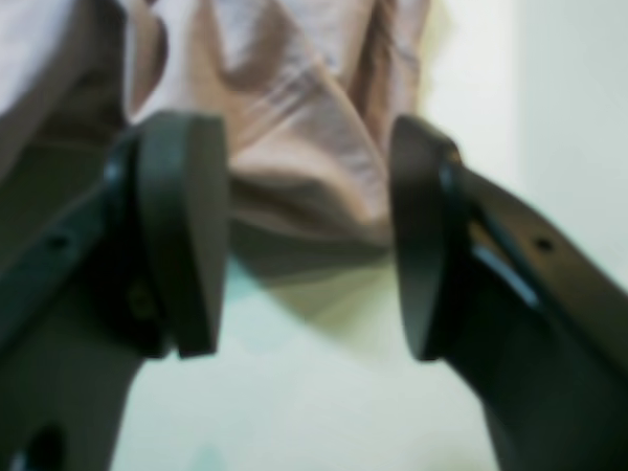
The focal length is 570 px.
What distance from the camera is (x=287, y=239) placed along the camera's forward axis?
207 millimetres

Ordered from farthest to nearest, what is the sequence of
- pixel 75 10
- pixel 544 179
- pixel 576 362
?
1. pixel 544 179
2. pixel 75 10
3. pixel 576 362

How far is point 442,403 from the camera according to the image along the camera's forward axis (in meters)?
0.194

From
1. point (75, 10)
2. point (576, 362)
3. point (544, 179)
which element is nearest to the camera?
point (576, 362)

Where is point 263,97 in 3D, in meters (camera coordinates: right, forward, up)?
(-0.016, 0.173, 0.042)

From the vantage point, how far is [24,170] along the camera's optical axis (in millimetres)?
212

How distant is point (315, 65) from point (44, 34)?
0.078 meters

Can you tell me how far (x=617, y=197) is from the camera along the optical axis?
21.9 cm

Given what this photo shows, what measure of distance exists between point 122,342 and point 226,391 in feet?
0.354

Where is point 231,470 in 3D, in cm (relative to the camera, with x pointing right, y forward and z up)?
(-2.6, 18.6, -7.4)

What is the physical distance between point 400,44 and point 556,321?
0.585 ft

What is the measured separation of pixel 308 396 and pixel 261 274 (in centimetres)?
4.4

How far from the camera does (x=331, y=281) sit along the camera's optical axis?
203mm

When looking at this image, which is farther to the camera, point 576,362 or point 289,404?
point 289,404

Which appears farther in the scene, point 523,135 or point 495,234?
point 523,135

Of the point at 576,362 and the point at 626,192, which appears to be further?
the point at 626,192

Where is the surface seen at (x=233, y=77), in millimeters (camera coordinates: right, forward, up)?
(-24, 169, 47)

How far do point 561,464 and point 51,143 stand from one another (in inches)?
7.52

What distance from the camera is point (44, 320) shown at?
0.069 meters

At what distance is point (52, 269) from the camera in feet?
0.248

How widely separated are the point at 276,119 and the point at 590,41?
0.150 meters

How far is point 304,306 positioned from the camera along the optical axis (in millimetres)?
200

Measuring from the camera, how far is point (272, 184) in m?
0.168
